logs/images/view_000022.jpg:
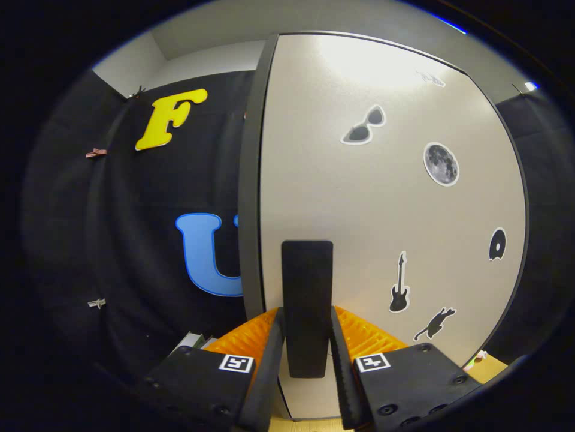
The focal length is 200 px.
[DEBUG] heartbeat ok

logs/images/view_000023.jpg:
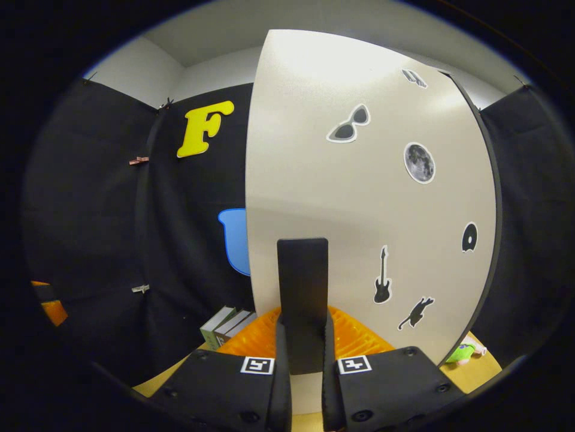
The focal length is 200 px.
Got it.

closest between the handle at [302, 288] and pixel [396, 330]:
the handle at [302, 288]
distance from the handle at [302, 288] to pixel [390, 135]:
0.176m
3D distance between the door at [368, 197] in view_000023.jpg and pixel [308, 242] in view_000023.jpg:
0.077m
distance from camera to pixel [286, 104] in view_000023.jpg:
0.160m
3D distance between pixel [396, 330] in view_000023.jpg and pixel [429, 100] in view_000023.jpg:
0.324m
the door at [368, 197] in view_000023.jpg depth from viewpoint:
0.160m
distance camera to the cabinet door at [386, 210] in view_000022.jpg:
0.133m
